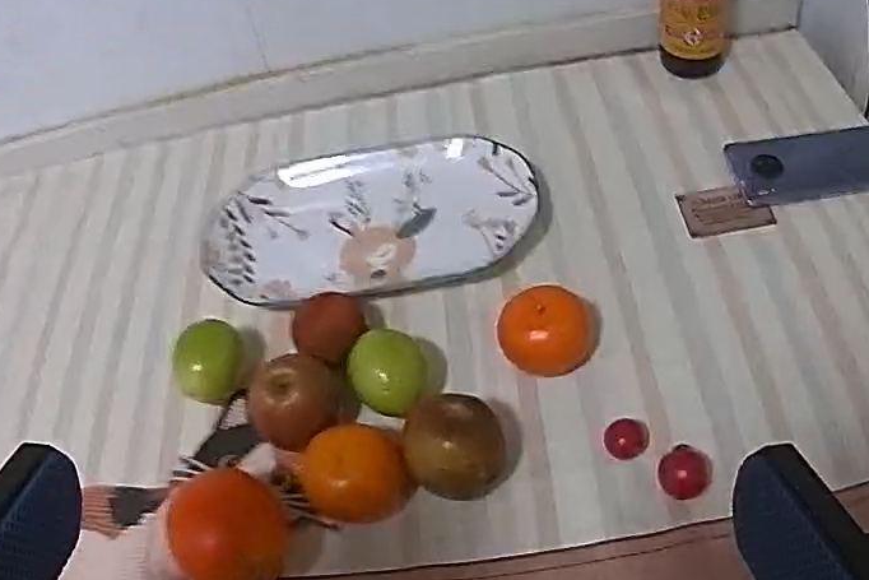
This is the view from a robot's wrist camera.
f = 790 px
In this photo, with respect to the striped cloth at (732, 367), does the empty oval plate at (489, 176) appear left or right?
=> left
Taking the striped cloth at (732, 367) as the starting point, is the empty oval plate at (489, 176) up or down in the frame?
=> up
